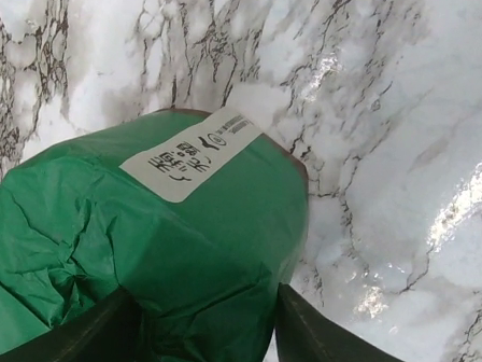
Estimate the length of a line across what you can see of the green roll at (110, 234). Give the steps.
True size ≈ 9.3 cm
Edges: (9, 172), (270, 332)
Size in the image = √((270 - 9)² + (332 - 172)²) = 306 px
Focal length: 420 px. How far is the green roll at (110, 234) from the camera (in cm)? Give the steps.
Distance = focal length · true size / size in the image = 420 · 9.3 / 306 = 12.8 cm
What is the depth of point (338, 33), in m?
0.18
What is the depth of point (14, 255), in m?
0.13
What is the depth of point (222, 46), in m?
0.20
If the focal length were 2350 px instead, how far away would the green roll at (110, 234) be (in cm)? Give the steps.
Distance = focal length · true size / size in the image = 2350 · 9.3 / 306 = 71.4 cm
